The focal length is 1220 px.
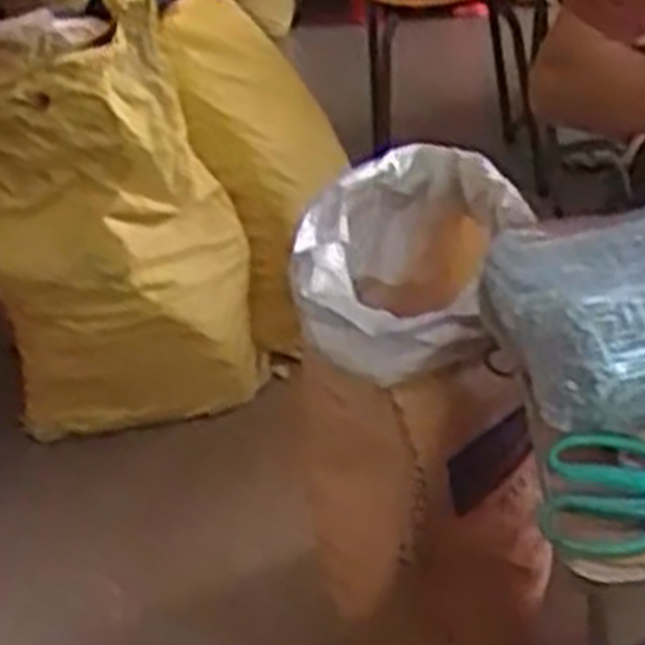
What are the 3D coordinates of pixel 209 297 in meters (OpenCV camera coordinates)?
(-0.167, -0.035, 1.851)

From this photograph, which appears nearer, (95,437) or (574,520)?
(574,520)

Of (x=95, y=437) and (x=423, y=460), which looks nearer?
(x=423, y=460)

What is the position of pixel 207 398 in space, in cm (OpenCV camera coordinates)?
(-17.6, 11.8, 191.0)

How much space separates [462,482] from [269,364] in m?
0.805

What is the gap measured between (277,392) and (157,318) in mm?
307

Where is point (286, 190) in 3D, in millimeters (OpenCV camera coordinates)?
(-54, -199, 1899)

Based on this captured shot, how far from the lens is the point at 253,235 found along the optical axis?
6.344ft

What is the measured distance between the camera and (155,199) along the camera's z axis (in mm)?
1767

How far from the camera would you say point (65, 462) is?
76.96 inches

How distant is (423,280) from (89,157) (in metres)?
0.529

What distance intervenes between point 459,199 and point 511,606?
0.480m

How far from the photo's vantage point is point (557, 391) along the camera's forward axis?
0.764 meters

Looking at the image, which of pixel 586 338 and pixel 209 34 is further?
pixel 209 34

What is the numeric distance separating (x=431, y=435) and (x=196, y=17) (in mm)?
972

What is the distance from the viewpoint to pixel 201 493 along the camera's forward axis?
1.926 meters

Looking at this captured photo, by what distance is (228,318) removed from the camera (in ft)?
6.109

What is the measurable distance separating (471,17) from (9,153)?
144.0 cm

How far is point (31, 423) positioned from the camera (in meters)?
1.977

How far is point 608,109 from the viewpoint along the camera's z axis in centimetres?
112.0

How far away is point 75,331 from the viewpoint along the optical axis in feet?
6.141

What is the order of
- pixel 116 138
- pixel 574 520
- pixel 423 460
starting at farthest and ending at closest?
1. pixel 116 138
2. pixel 423 460
3. pixel 574 520

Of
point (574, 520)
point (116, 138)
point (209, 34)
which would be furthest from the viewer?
point (209, 34)
